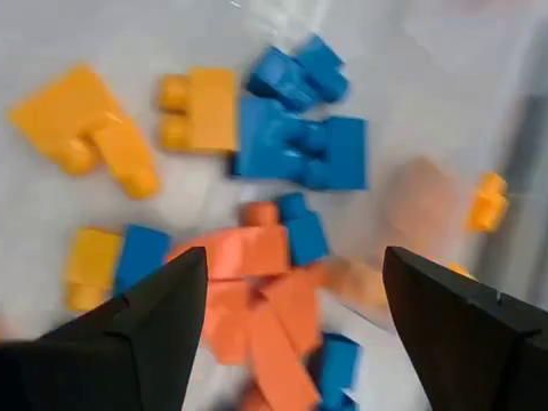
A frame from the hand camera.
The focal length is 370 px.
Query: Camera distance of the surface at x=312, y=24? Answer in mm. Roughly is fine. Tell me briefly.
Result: 356 millimeters, roughly.
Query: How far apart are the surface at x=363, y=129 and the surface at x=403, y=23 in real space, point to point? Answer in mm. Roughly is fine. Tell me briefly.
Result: Roughly 152 millimeters in a straight line.
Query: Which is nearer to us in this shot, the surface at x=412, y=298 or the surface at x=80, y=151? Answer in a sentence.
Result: The surface at x=412, y=298 is in front.
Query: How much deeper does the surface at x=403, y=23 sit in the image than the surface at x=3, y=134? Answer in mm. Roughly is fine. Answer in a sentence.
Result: It's 136 millimeters deeper.
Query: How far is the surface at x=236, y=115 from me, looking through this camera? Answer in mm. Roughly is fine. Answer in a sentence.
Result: It's about 290 millimeters away.
